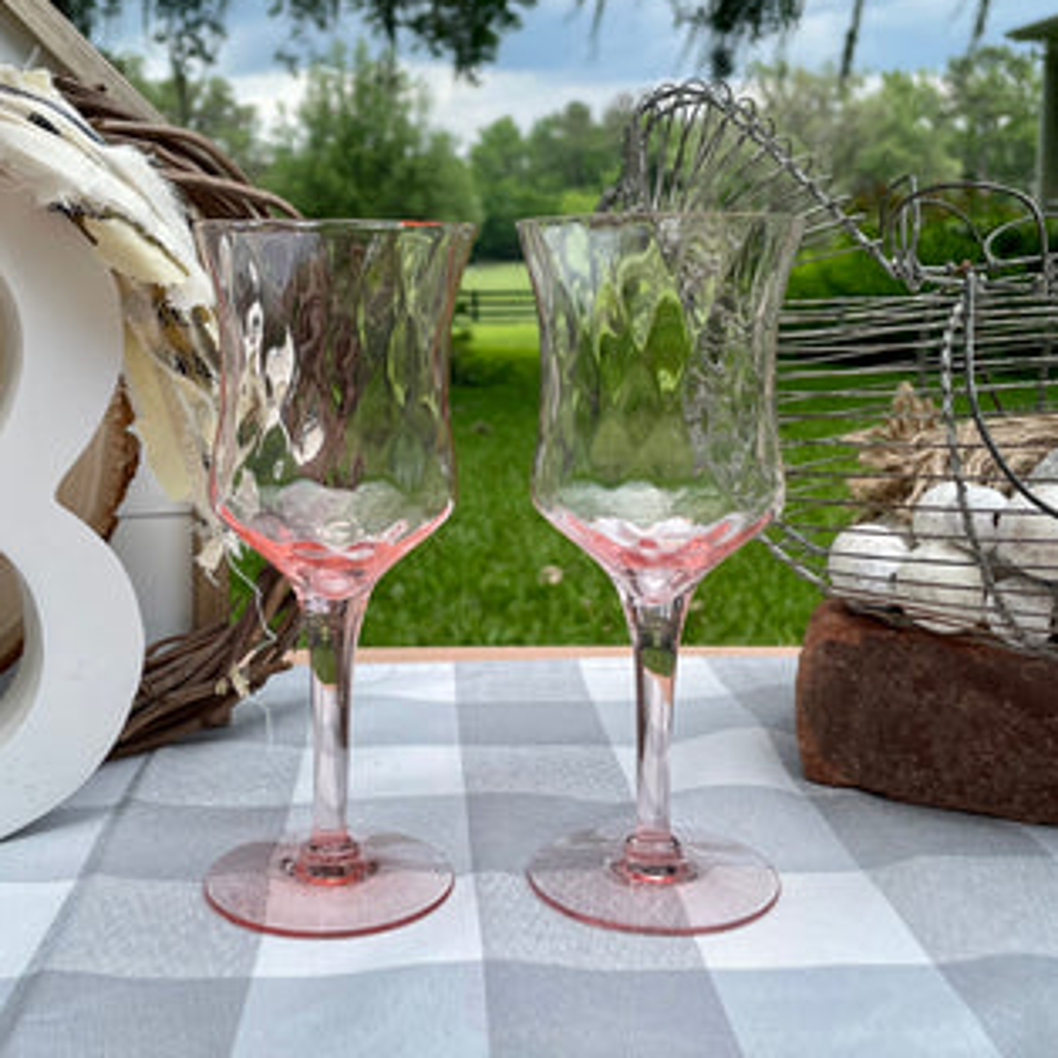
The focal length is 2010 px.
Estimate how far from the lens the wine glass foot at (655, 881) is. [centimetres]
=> Close to 55.3 centimetres.
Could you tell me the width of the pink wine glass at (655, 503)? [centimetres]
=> Approximately 6.7 centimetres.
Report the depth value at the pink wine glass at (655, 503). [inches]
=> I'd estimate 21.1 inches.
